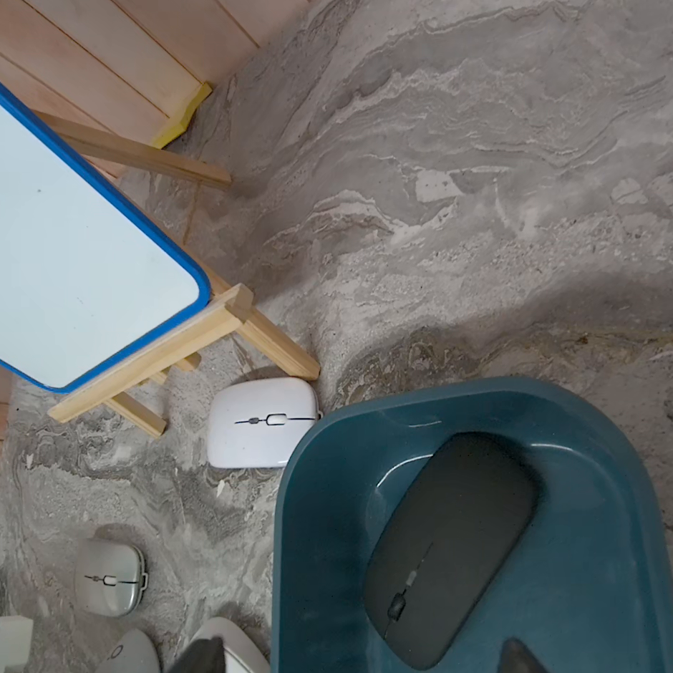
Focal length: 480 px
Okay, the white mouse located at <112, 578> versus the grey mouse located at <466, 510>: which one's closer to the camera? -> The grey mouse is nearer.
